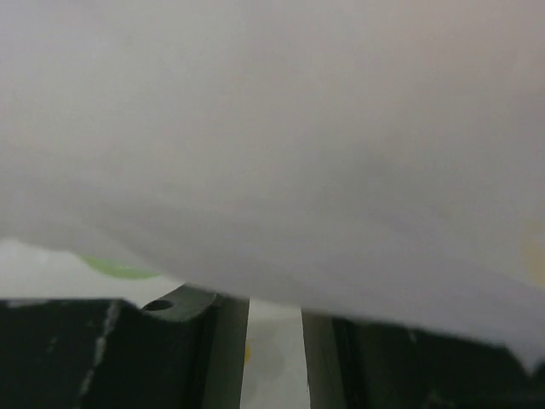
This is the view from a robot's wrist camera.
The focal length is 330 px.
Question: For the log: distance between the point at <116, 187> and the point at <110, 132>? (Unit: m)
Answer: Around 0.042 meters.

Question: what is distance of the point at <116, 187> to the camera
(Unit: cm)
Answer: Around 22.9 centimeters.

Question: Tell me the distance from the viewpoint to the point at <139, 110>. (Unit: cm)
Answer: Around 23.8 centimeters.

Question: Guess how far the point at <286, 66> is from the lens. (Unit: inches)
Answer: Around 8.6 inches.

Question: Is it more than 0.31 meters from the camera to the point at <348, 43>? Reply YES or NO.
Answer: NO.

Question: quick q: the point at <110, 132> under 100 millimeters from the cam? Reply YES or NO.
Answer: NO.

